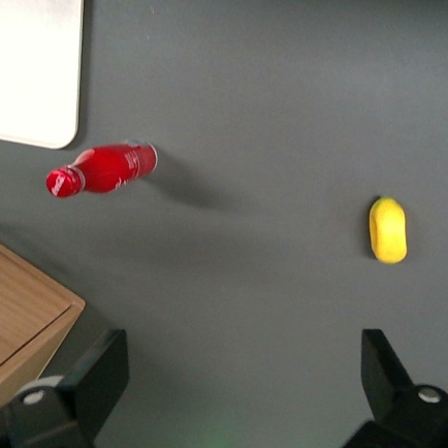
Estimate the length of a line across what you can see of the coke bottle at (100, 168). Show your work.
Physical size: about 5.2 cm
Edge pixels: (98, 147), (104, 193)
Size in pixels = sqrt((104 - 98)^2 + (193 - 147)^2) = 46 px
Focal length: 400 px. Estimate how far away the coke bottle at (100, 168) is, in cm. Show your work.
Distance from the camera = focal length * physical size / size in pixels = 400 * 5.2 / 46 = 45.2 cm
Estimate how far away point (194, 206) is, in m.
0.550
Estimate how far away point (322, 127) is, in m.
0.512
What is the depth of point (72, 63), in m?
0.516
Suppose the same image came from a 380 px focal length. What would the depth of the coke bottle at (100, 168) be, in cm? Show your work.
Distance from the camera = focal length * physical size / size in pixels = 380 * 5.2 / 46 = 43.0 cm
